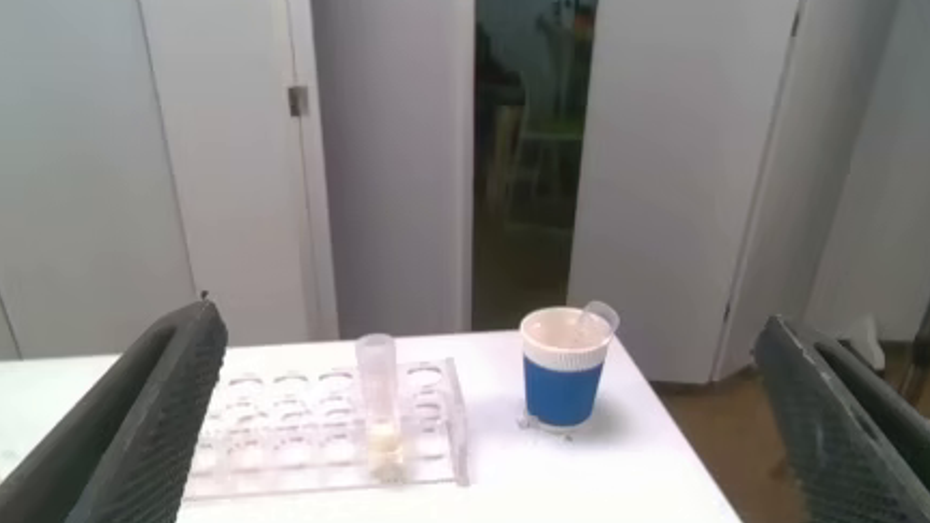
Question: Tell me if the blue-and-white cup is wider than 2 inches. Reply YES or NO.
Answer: YES

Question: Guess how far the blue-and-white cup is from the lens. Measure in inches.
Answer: 24 inches

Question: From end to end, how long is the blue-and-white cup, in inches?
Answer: 4 inches

